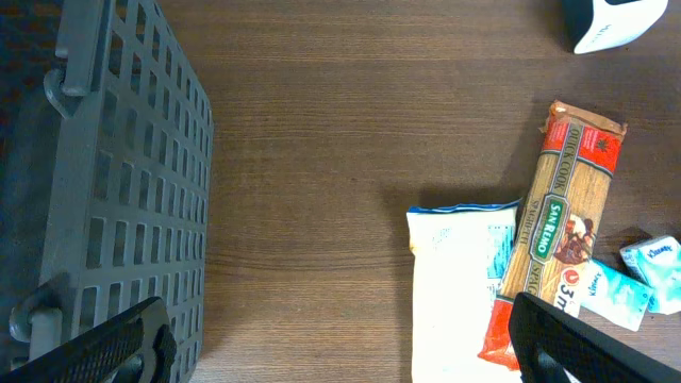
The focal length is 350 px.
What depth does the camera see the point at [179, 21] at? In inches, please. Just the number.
18.5
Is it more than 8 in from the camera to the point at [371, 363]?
yes
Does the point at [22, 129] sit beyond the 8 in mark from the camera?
yes
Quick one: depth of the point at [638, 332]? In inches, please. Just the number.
15.7
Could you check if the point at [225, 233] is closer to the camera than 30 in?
yes
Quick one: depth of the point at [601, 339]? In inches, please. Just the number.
2.8
